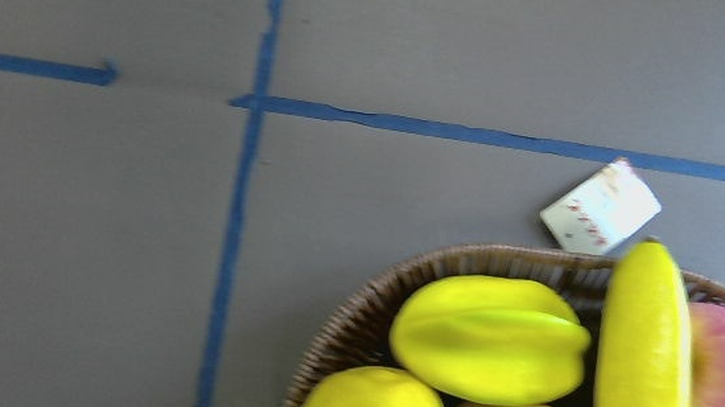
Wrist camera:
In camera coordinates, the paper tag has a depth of 15.0 inches.
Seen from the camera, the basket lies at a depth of 13.1 inches.
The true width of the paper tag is 1.7 inches.
